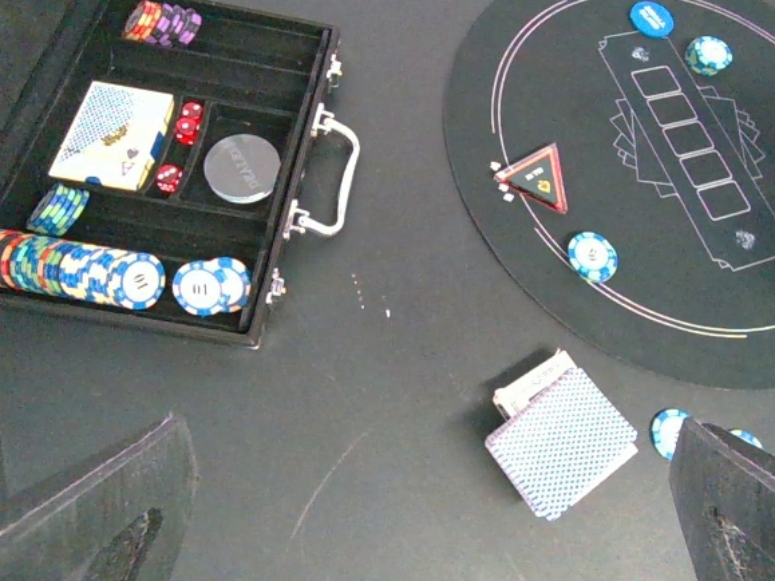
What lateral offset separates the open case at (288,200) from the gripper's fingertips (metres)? Looks like 0.113 m left.
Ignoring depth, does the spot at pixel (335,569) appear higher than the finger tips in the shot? No.
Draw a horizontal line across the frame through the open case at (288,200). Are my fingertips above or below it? The fingertips appear below the open case at (288,200) in the frame.
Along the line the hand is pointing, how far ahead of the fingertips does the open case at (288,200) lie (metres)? Something like 0.311 m.
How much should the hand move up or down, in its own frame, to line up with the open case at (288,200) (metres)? Shift 0.054 m down.
